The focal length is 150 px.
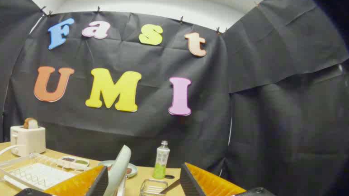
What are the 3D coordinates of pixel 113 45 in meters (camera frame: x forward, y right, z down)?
(1.000, -0.450, -0.486)

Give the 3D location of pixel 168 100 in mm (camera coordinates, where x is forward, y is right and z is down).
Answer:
(1004, -38, 19)

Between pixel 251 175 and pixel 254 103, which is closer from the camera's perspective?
pixel 251 175

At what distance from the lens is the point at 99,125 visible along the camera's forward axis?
2.718ft

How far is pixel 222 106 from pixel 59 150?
4.063 ft

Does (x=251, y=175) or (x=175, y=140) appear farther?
(x=175, y=140)

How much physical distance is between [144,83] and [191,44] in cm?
61.2

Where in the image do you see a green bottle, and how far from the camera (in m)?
(162, 160), 0.597 m

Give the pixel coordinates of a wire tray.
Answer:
(33, 172)

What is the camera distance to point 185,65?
3.735 ft

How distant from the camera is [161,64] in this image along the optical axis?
1089 millimetres

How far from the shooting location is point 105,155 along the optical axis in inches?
30.98

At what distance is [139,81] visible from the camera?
991 mm

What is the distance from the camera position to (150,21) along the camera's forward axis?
1181 mm

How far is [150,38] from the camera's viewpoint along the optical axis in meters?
1.13

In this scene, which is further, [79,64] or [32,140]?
[79,64]

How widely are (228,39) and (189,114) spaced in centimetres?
93.2

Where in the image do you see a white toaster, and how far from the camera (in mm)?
[27, 139], 375 mm

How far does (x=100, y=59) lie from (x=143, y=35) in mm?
451

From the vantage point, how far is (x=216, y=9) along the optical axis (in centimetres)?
141.5
